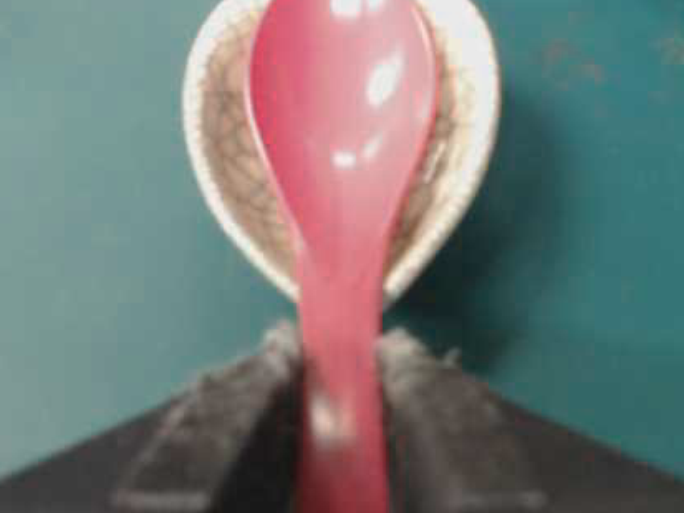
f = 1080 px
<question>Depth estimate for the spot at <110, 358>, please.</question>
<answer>Roughly 22.8 centimetres.</answer>
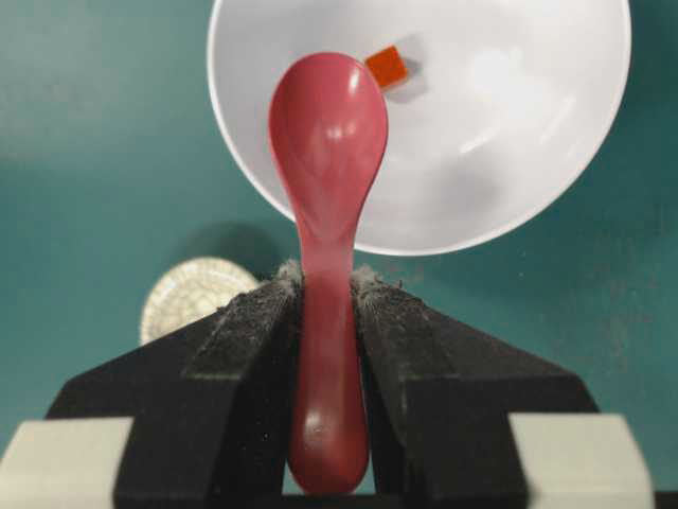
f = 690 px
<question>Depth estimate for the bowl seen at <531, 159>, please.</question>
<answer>Roughly 27.1 centimetres.</answer>
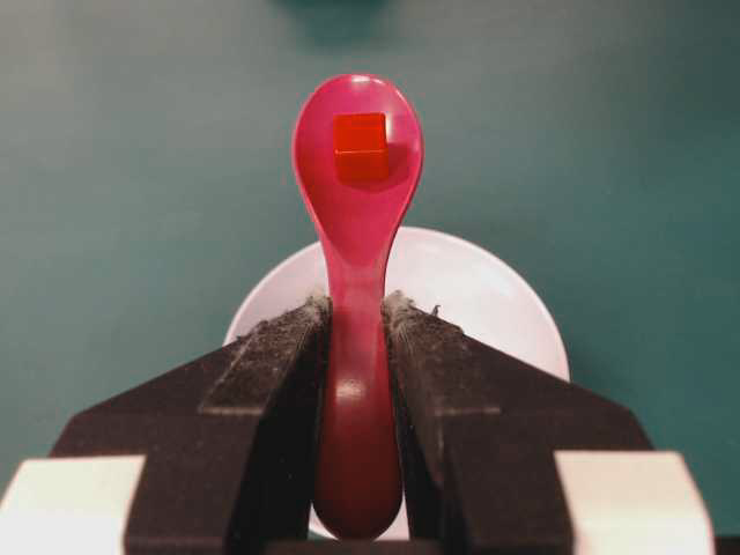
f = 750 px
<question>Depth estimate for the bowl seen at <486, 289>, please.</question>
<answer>Roughly 37.8 centimetres.</answer>
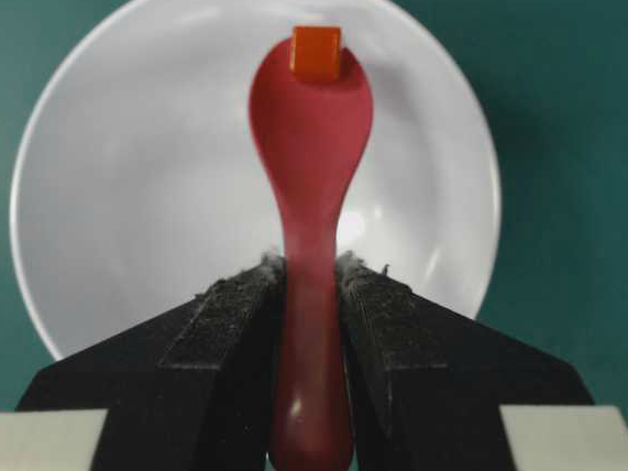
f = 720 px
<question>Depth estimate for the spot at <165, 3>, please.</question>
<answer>Roughly 24.2 centimetres.</answer>
